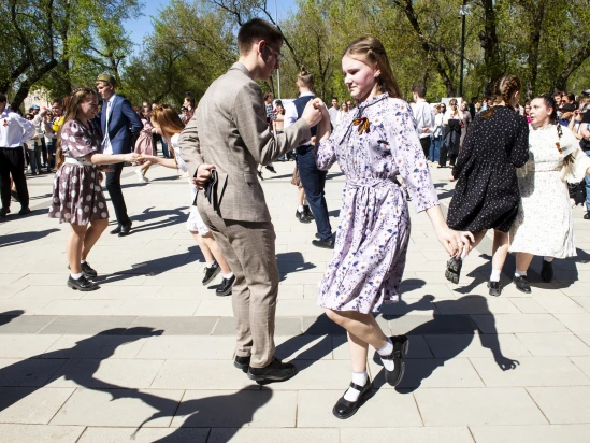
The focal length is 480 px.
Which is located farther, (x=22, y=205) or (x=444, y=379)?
(x=22, y=205)

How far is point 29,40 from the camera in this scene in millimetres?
25686

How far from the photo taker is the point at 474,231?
4.19 m

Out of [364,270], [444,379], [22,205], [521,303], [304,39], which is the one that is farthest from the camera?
[304,39]

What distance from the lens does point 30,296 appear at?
4.36 meters

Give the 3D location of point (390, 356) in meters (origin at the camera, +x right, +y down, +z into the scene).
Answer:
(0.54, 0.76, 2.70)

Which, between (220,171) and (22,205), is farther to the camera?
(22,205)

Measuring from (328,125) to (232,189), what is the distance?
636 mm

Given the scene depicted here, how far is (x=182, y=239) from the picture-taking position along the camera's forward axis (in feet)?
20.7

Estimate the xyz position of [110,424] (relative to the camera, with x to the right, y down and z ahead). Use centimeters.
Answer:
(-97, 106, 254)

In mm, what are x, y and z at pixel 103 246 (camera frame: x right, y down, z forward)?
(-2373, 313, 6009)

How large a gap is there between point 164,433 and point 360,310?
46.3 inches

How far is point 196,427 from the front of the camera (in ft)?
8.18

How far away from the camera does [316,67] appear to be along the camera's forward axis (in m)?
38.1

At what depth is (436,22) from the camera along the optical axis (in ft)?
85.0

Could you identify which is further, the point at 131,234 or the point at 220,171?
the point at 131,234

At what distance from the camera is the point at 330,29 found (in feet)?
111

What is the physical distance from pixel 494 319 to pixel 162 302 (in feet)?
8.98

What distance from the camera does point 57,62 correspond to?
2660 cm

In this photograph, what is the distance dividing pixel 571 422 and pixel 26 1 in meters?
30.2

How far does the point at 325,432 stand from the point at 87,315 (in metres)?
2.38

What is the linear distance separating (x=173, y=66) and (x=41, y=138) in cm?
2736

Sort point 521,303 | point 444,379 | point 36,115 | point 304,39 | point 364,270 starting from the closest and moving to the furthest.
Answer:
point 364,270 → point 444,379 → point 521,303 → point 36,115 → point 304,39
